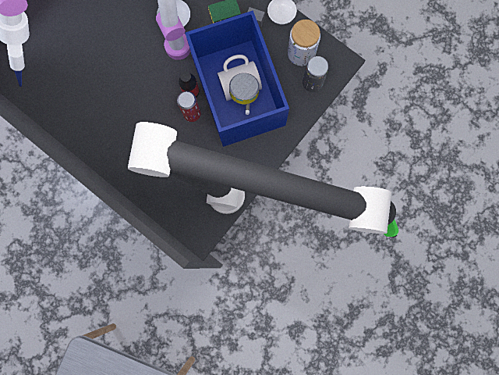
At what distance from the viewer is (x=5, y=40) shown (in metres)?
1.164

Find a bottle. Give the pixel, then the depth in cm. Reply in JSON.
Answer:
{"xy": [189, 83], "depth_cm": 147.1}

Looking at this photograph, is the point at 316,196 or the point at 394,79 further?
the point at 394,79

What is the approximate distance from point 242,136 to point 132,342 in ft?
4.081

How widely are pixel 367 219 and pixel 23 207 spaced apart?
1.834 metres

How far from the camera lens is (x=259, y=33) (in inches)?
56.10

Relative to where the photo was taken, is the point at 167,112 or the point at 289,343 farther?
the point at 289,343

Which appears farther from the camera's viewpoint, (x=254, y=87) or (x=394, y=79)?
(x=394, y=79)

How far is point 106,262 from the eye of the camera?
2338 mm

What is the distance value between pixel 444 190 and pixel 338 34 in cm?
89.1

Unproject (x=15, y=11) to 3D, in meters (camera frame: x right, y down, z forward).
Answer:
(-0.497, -0.375, 1.097)

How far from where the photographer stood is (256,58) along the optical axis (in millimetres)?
1589

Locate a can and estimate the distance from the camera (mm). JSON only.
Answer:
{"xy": [244, 88], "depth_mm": 1437}

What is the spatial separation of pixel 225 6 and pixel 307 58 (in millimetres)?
307

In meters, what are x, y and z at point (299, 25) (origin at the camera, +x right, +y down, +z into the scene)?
(0.140, -0.457, 1.455)

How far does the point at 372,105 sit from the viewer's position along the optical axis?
7.997 ft

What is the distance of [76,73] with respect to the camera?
1.592 metres

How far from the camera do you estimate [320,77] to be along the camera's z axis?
4.780ft

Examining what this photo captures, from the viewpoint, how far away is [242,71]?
4.900 ft
